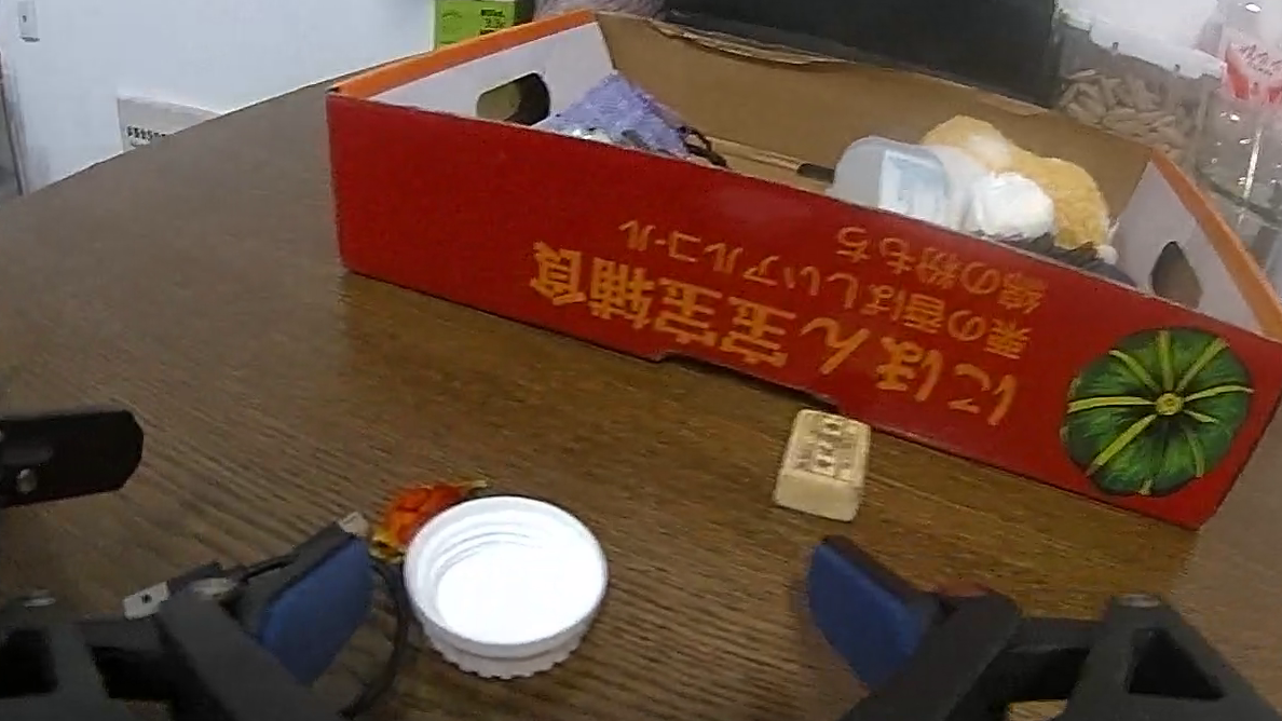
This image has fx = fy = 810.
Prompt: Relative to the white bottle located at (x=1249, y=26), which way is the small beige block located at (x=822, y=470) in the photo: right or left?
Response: left

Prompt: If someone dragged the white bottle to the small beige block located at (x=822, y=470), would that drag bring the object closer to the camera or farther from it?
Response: closer

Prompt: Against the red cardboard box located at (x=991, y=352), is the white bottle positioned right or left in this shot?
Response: right

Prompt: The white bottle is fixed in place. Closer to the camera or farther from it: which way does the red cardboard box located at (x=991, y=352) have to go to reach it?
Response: farther

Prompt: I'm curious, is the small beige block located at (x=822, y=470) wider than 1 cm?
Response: Yes.

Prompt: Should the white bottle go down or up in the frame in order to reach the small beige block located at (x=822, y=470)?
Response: down

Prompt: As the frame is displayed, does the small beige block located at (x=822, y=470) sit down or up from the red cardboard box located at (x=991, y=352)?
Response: down

